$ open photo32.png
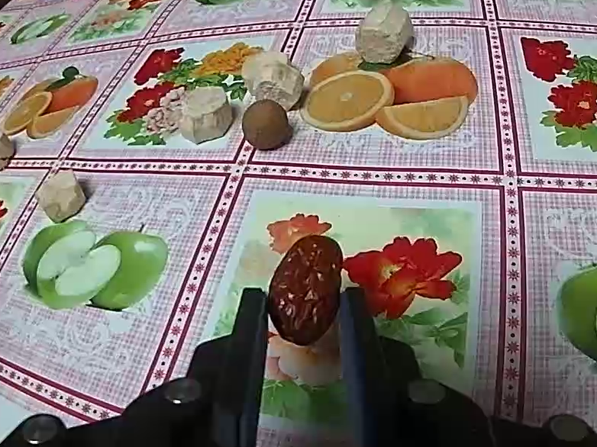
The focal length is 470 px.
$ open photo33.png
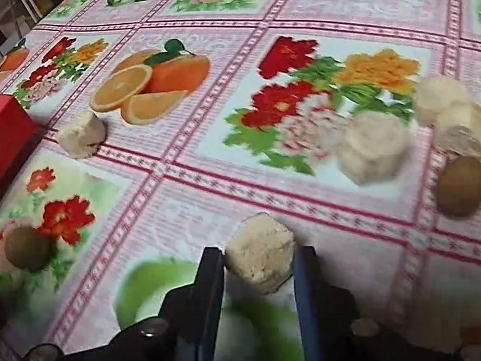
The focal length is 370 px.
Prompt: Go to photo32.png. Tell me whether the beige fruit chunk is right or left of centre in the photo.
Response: left

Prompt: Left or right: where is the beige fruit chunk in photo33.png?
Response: right

